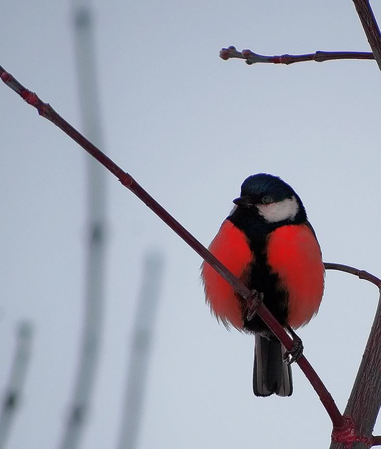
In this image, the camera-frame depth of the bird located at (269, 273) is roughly 0.614 meters.
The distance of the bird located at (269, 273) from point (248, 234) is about 0.028 meters.
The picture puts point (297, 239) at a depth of 0.624 meters.
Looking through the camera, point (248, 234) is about 0.621 meters away.
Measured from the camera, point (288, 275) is 0.617 meters away.
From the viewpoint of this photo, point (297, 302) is 0.631 meters away.
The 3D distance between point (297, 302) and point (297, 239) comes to 0.040 meters.
